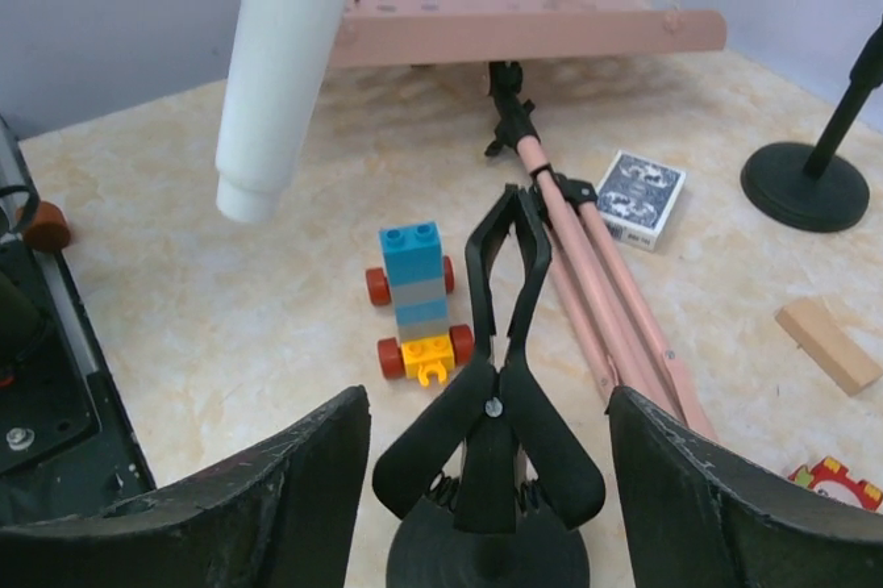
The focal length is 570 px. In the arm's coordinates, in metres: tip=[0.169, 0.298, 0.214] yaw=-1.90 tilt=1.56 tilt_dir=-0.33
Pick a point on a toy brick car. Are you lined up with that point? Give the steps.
Toy brick car: pixel (429, 347)
Spot straight below the gripper: (490, 397)
Gap right in the picture ≈ -0.038 m
Gap up in the picture ≈ 0.140 m
Picture right, in the arm's axes = (cos(yaw), sin(yaw)) = (cos(-1.90), sin(-1.90)) = (-0.323, -0.946)
Picture up, in the arm's axes = (-sin(yaw), cos(yaw)) = (0.946, -0.323)
Move = gap right · picture right + gap up · picture up = -0.038 · (-0.323, -0.946) + 0.140 · (0.946, -0.323) = (0.145, -0.009) m
Target = tip + move = (0.169, 0.298) + (0.145, -0.009) = (0.314, 0.289) m
Length of the move = √(0.145² + (-0.009)²) = 0.145 m
Lined up (within 0.02 m)? 0.145 ≥ 0.02, so no
